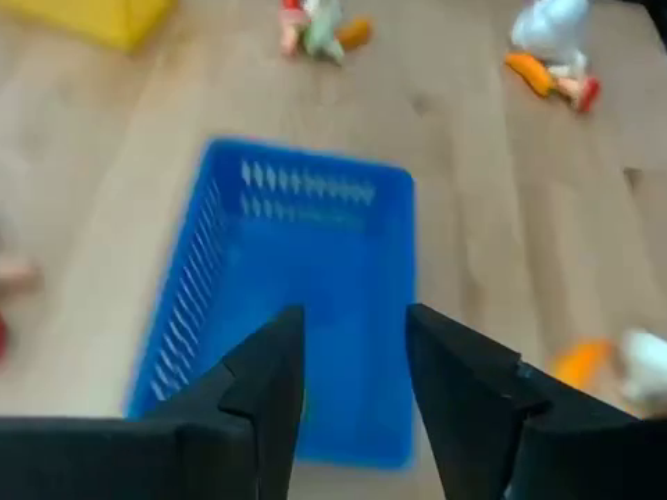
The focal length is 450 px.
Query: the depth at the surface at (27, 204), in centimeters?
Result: 26.4 centimeters
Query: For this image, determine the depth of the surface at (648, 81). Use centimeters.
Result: 43.3 centimeters
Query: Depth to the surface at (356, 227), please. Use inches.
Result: 11.0 inches
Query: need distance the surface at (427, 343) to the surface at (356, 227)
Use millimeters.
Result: 188 millimeters
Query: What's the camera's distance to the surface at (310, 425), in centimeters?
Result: 22.5 centimeters
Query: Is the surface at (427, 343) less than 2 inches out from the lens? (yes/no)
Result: no
